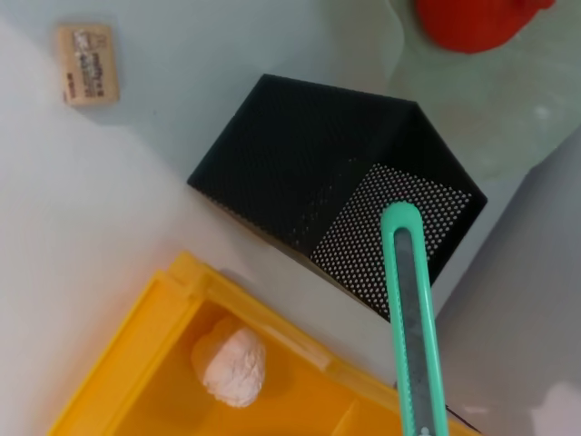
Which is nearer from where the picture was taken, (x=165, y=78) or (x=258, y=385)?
(x=165, y=78)

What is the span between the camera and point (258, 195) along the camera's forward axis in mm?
236

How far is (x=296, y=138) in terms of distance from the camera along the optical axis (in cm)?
24.1

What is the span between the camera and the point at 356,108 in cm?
22.4

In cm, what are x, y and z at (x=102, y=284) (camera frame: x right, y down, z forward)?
(-9.6, 3.2, 27.4)

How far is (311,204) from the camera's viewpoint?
211 mm

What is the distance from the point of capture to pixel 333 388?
1.264 ft

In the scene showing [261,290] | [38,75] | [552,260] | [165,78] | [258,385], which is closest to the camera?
[38,75]

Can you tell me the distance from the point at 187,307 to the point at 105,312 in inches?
2.73

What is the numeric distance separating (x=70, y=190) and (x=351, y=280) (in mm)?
138

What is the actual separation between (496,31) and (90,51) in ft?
0.720

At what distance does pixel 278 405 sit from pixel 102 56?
241 mm

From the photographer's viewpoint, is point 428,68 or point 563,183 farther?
point 563,183

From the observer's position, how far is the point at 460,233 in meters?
0.248

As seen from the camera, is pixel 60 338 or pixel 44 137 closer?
pixel 44 137

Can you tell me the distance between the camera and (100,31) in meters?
0.230

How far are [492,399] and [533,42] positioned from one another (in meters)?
0.250

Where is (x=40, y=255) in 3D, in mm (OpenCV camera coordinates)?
(-117, 17, 253)

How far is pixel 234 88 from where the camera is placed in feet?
0.927

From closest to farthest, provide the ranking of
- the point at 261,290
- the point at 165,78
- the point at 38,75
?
1. the point at 38,75
2. the point at 165,78
3. the point at 261,290

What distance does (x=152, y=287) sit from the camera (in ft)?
0.831

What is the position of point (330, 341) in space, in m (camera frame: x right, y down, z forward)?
(0.024, 0.085, 0.382)
